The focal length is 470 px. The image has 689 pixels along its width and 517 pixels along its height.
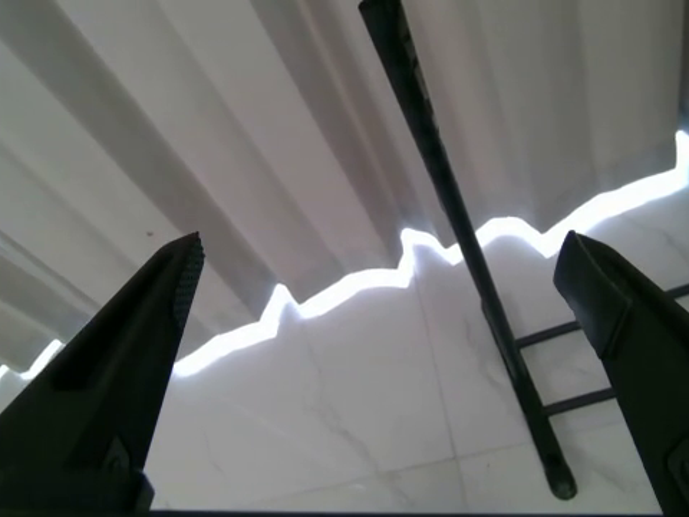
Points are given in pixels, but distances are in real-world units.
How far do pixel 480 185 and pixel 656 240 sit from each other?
0.366 m

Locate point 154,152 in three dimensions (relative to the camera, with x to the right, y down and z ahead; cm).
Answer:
(-36.7, -20.4, 89.1)

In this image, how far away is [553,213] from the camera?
103.3 cm

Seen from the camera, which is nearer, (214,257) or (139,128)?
(139,128)

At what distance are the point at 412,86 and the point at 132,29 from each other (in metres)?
0.579

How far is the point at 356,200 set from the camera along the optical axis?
1.014m

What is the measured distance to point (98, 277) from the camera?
1071 millimetres

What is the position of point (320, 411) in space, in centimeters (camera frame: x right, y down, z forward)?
(-5.1, 32.6, 98.8)

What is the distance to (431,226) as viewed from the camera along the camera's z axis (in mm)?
1122

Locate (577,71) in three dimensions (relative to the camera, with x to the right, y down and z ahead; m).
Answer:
(0.441, -0.355, 0.873)

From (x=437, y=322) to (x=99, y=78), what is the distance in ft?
2.598

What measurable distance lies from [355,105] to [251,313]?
0.584 metres

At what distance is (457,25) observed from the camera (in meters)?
0.802

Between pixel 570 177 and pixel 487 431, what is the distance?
57.8 centimetres

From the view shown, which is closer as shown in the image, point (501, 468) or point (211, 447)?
point (501, 468)

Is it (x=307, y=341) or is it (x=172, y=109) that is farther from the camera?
(x=307, y=341)

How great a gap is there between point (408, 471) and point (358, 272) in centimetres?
48.6

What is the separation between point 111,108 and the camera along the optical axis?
81.5 cm

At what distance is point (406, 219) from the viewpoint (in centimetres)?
113.2

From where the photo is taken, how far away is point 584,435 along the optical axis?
30.09 inches

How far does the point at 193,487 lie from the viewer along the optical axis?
0.999 m
